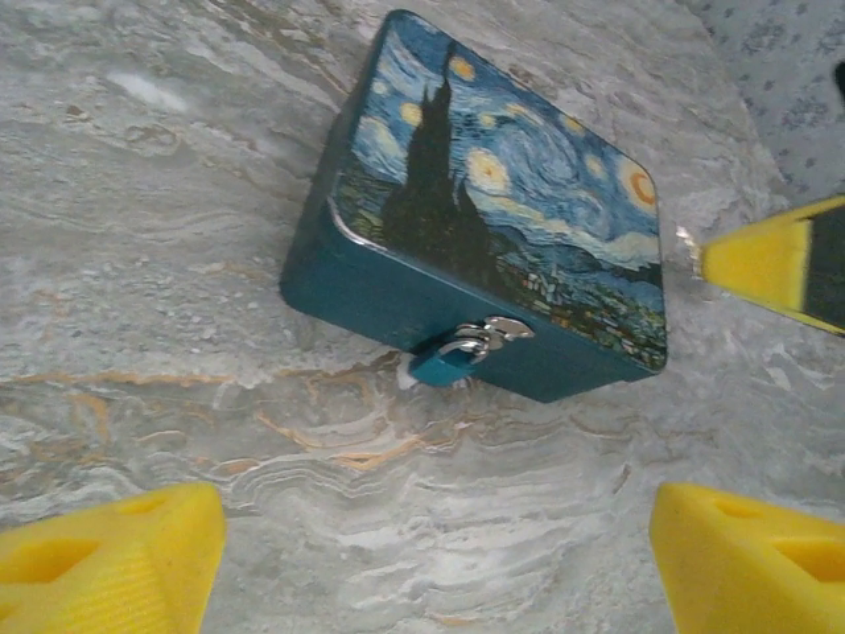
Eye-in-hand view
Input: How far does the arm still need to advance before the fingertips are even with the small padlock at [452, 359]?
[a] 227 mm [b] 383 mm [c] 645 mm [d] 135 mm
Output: d
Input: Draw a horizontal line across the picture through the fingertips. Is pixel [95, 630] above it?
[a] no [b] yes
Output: a
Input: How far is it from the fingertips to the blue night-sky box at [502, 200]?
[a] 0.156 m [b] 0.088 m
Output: a
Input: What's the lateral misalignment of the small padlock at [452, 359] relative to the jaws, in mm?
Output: 11 mm right
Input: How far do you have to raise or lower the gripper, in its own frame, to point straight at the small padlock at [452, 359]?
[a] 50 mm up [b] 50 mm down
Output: b
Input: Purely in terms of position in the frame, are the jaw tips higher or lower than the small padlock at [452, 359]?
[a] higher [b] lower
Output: b
